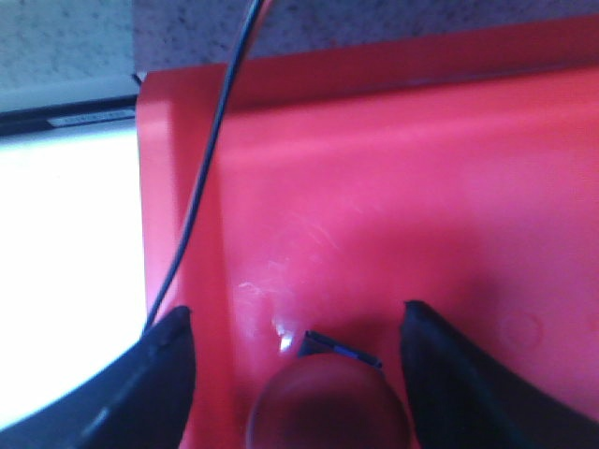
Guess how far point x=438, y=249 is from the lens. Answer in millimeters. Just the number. 189
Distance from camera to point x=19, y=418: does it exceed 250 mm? no
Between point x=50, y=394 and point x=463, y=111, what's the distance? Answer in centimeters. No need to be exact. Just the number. 21
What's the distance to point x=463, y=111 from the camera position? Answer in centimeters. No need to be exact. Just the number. 20
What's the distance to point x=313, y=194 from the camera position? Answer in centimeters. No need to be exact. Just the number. 19
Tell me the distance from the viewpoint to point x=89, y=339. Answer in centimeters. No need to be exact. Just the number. 19
